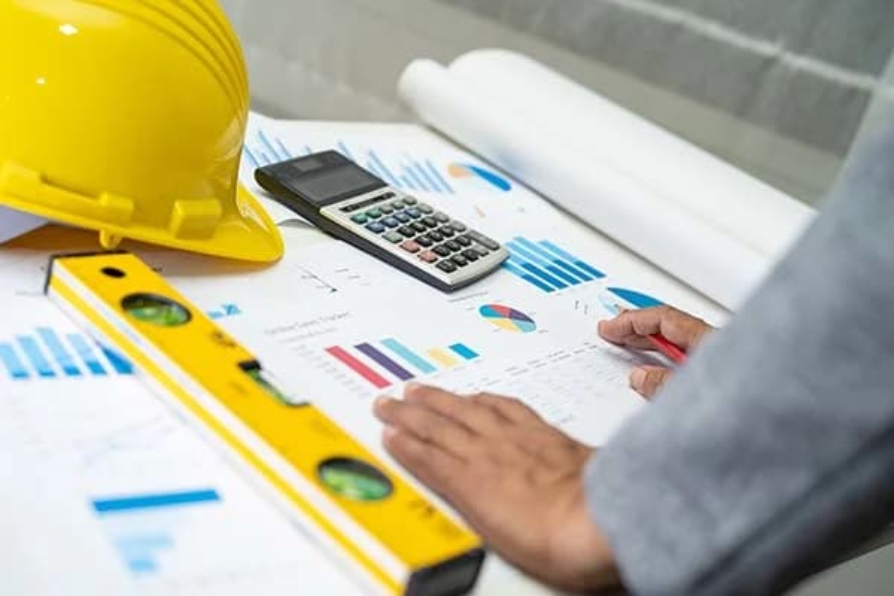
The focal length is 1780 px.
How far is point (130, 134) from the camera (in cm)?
98.6
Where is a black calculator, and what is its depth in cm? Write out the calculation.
Pixel: (383, 219)
Endpoints: (258, 169), (493, 270)
Size in the image = sqrt((493 - 258)**2 + (270 - 169)**2) = 256 px
True size ~ 16.5 cm
Distance from the camera = focal length * true size / size in the image = 1780 * 16.5 / 256 = 114.7 cm
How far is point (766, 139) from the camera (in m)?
1.443
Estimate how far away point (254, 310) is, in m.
1.017
